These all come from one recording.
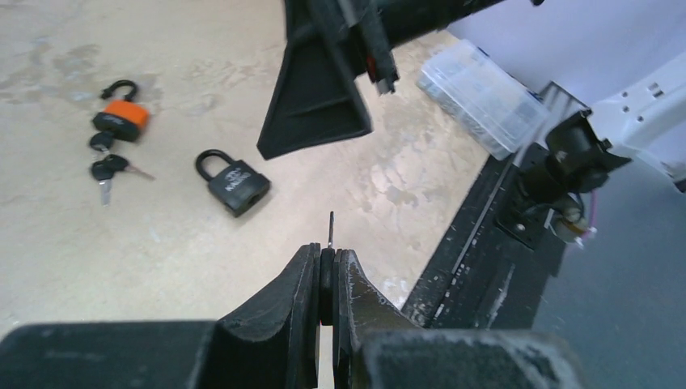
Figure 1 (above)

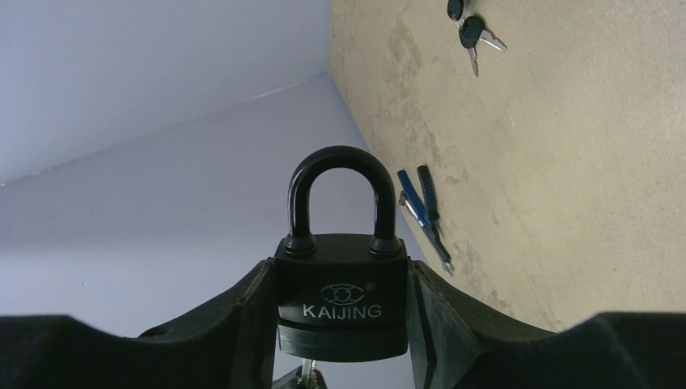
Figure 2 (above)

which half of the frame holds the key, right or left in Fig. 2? Right
